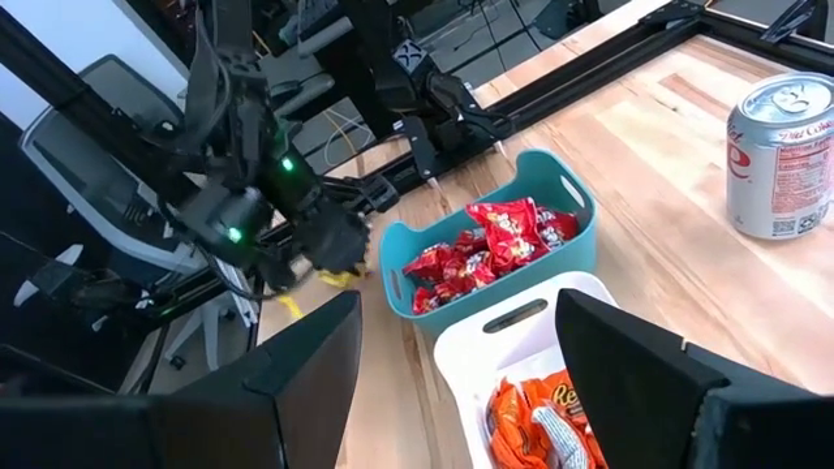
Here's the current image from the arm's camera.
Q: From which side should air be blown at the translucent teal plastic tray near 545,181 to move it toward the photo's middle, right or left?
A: right
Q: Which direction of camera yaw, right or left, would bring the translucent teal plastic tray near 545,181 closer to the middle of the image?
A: right
